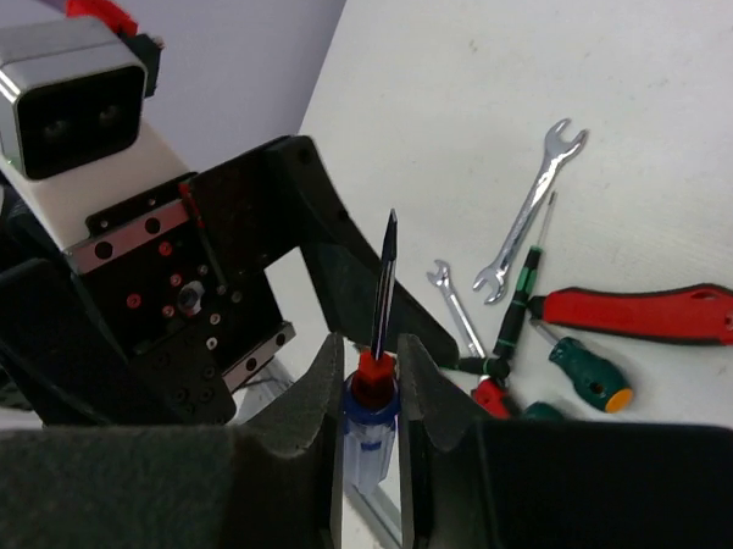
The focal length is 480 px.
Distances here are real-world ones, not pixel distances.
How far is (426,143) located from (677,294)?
0.30 metres

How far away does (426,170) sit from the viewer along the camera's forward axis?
51.9 cm

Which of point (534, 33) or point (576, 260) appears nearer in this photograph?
point (576, 260)

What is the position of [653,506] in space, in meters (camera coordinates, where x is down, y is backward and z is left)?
(0.015, -0.030, -0.018)

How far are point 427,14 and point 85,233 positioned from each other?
51.5 centimetres

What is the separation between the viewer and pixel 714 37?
326 mm

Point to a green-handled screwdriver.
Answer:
[590, 375]

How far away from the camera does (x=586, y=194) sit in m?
0.38

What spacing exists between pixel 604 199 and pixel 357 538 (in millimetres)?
408

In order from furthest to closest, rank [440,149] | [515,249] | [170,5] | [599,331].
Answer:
[170,5] > [440,149] > [515,249] > [599,331]

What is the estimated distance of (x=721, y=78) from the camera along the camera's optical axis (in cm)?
31.9

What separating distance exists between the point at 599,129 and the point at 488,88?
13.3cm

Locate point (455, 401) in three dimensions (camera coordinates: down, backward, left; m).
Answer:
(0.024, -0.090, -0.017)

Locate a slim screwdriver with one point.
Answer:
[382, 279]

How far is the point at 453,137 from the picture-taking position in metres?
0.50

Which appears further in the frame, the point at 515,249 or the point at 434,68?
the point at 434,68

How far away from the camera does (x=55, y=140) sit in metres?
0.15

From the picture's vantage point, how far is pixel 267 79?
2.412 ft

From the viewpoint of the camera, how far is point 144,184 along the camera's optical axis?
18.6cm
